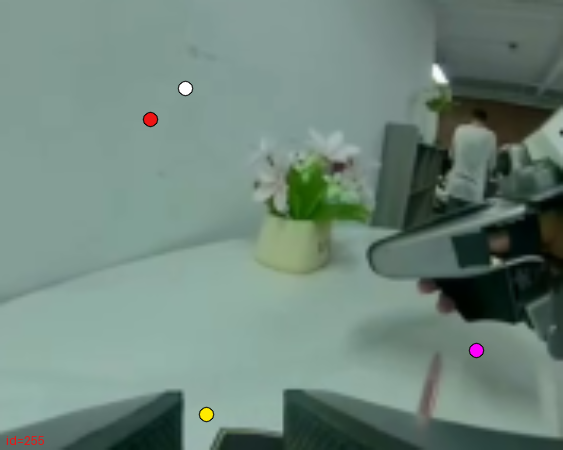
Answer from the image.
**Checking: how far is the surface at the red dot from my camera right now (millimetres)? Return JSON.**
{"result_mm": 375}

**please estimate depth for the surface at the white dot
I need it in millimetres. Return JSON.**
{"result_mm": 408}

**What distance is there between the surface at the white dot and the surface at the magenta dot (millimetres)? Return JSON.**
{"result_mm": 507}

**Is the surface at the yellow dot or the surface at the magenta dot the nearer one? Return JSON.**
{"result": "surface at the yellow dot"}

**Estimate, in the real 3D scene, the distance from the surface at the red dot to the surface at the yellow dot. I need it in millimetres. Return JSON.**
{"result_mm": 371}

